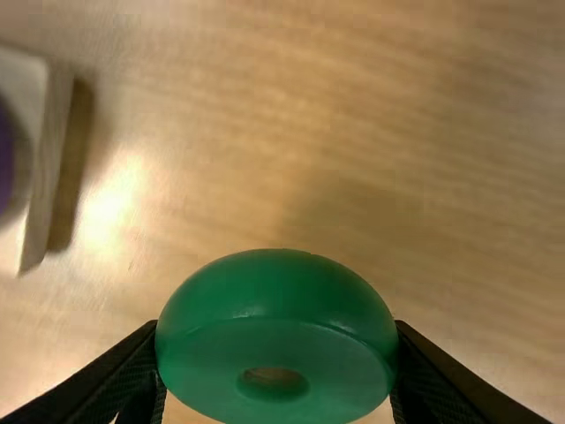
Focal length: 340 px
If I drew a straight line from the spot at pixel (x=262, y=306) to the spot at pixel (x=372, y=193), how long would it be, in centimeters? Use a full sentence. As the crow flies, the spot at pixel (x=262, y=306) to the spot at pixel (x=372, y=193) is 9.5cm.
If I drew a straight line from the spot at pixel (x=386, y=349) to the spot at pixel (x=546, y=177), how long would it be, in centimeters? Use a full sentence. As the crow flies, the spot at pixel (x=386, y=349) to the spot at pixel (x=546, y=177) is 12.6cm.
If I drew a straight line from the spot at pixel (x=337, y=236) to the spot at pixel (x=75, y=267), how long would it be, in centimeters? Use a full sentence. As the crow flies, the spot at pixel (x=337, y=236) to the spot at pixel (x=75, y=267) is 12.0cm.
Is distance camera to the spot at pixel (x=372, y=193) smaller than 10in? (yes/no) yes
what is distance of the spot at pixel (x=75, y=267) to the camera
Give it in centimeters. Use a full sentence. The camera sees the spot at pixel (x=75, y=267) at a depth of 15.5cm.
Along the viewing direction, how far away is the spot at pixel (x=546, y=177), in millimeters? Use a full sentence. From where the picture was taken, the spot at pixel (x=546, y=177) is about 147mm away.
